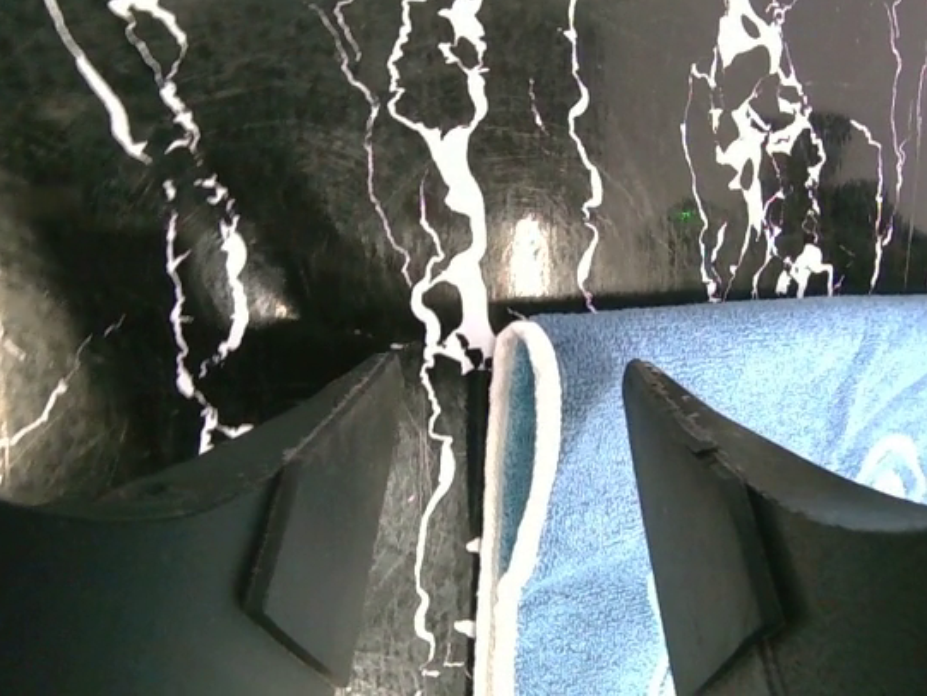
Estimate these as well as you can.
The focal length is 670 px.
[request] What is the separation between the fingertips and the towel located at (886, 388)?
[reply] 16.0 centimeters away.
